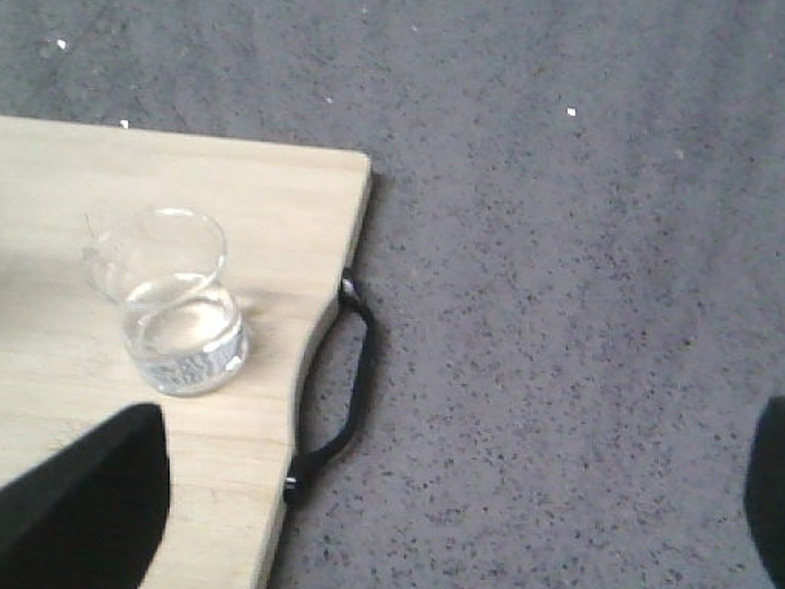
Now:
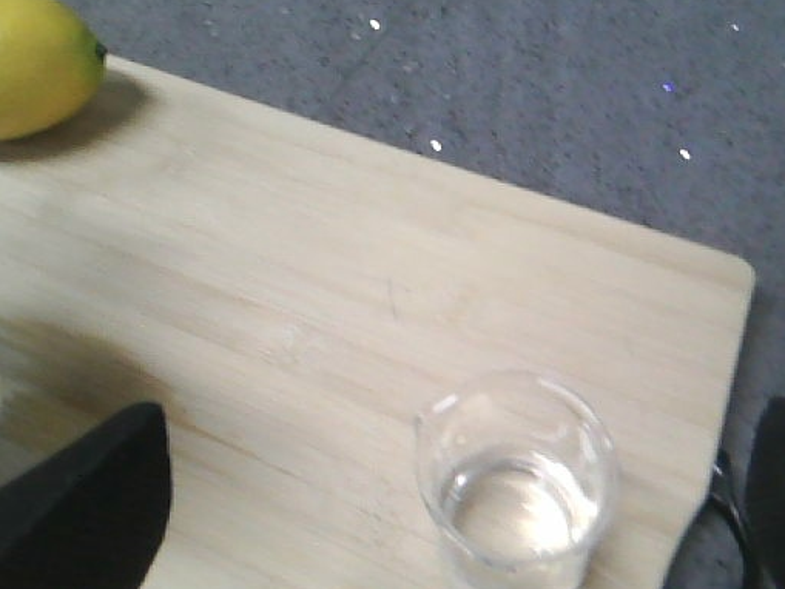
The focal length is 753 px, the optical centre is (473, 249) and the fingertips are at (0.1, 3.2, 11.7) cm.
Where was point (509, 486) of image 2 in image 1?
[184, 311]
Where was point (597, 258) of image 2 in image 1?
[254, 169]
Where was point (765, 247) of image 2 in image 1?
[388, 150]
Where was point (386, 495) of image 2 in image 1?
[94, 346]
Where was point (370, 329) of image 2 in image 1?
[72, 247]
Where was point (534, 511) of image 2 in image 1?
[203, 320]
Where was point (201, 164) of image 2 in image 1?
out of view
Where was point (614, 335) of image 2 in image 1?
[268, 214]
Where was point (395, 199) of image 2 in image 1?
[85, 159]
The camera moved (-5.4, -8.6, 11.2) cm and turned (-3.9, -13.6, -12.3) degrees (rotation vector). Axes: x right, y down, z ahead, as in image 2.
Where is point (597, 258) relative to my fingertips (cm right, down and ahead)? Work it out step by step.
In image 1: (254, 169)
Lens distortion: small
Without the rotation = (254, 169) rotated by (3.9, 13.6, 12.3) degrees = (463, 96)
Parallax in y = 96 - 258 = -162 px
Pixels from centre = 96 - 249 = -153 px
Depth = (focal length × move down - pixels from centre × move ahead) / parallax = (753 × (-8.6) - (-153) × 11.2) / (-162) = (-6475.8 - (-1713.6)) / (-162) = -4762.2 / (-162) = 29.4 cm
Right of the camera = (x - centre x) × depth / focal length = (597 - 473) × 29.4 / 753 = 4.8 cm
Down from the camera = (y - centre y) × depth / focal length = (258 - 249) × 29.4 / 753 = 0.4 cm
Offset = (right, down, depth) - fingertips = (4.8, 0.4, 29.4) - (0.1, 3.2, 11.7) = (4.7, -2.8, 17.7) cm
Would closing now pinch that exact spot? no
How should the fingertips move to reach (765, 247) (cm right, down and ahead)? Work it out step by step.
In image 1: (388, 150)
Lens distortion: small
Without the rotation = (388, 150) rotated by (3.9, 13.6, 12.3) degrees = (595, 100)
Parallax in x = 595 - 765 = -170 px
Pixels from centre = 595 - 473 = 122 px
Depth = (focal length × move right - pixels from centre × move ahead) / parallax = (753 × (-5.4) - 122 × 11.2) / (-170) = (-4066.2 - 1366.4) / (-170) = -5432.6 / (-170) = 32.0 cm
Right of the camera = (x - centre x) × depth / focal length = (765 - 473) × 32.0 / 753 = 12.4 cm
Down from the camera = (y - centre y) × depth / focal length = (247 - 249) × 32.0 / 753 = -0.1 cm
Offset = (right, down, depth) - fingertips = (12.4, -0.1, 32.0) - (0.1, 3.2, 11.7) = (12.3, -3.3, 20.3) cm
Would closing now pinch that exact spot? no
